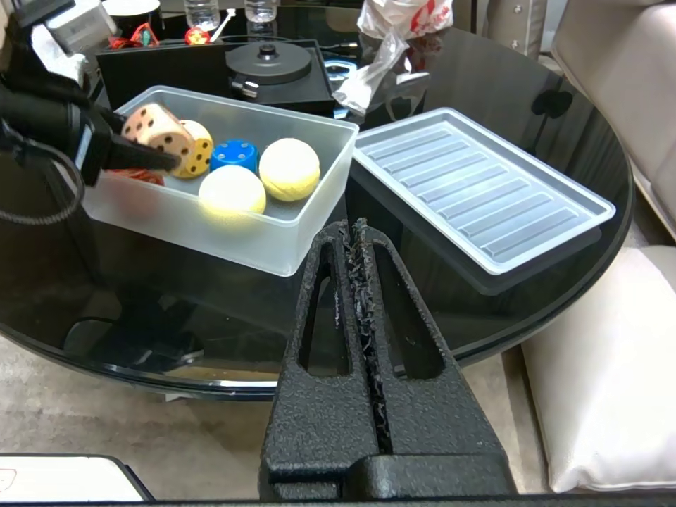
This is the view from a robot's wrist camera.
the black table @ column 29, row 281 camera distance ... 15.8 in
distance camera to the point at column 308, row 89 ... 26.9 in
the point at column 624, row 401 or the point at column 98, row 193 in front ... the point at column 98, row 193
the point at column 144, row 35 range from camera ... 24.3 in
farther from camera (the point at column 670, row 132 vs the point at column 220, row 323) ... the point at column 670, row 132
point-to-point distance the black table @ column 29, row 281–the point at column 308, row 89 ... 17.8 in
